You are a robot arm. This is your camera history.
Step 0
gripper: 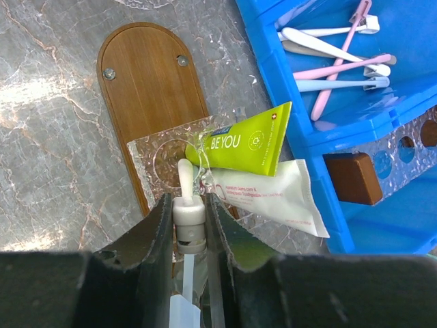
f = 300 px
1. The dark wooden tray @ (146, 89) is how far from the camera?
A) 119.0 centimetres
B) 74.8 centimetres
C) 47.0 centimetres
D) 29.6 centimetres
D) 29.6 centimetres
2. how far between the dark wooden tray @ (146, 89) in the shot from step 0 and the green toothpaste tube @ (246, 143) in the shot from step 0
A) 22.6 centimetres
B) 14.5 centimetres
B) 14.5 centimetres
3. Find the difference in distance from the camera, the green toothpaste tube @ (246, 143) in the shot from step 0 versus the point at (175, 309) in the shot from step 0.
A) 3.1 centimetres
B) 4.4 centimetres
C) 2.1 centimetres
B) 4.4 centimetres
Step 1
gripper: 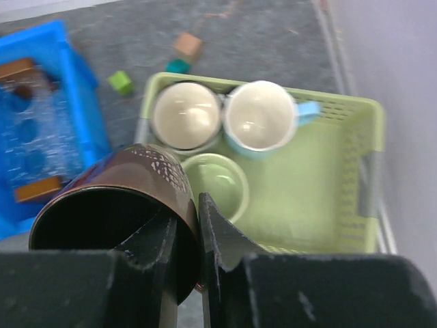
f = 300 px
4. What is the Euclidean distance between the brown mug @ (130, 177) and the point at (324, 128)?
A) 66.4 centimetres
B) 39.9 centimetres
B) 39.9 centimetres
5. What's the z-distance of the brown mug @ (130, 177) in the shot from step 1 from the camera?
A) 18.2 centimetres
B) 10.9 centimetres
B) 10.9 centimetres
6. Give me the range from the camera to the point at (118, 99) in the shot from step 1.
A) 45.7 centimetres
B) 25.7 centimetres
A) 45.7 centimetres
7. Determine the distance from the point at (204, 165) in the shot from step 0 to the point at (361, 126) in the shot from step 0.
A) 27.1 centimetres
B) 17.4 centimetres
B) 17.4 centimetres
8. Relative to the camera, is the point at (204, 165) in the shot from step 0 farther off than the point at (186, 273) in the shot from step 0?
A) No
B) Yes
B) Yes
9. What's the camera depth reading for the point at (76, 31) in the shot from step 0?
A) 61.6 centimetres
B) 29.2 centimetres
B) 29.2 centimetres
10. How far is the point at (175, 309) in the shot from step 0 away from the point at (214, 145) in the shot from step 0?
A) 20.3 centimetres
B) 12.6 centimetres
B) 12.6 centimetres
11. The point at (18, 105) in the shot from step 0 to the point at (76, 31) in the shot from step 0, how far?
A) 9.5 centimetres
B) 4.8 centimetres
A) 9.5 centimetres
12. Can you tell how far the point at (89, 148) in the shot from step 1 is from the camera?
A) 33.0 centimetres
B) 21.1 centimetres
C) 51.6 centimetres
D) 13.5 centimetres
A) 33.0 centimetres
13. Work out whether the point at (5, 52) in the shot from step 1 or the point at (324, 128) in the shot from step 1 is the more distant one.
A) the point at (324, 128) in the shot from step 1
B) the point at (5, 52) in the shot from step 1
A) the point at (324, 128) in the shot from step 1
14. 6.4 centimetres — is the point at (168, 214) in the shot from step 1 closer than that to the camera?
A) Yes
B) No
B) No
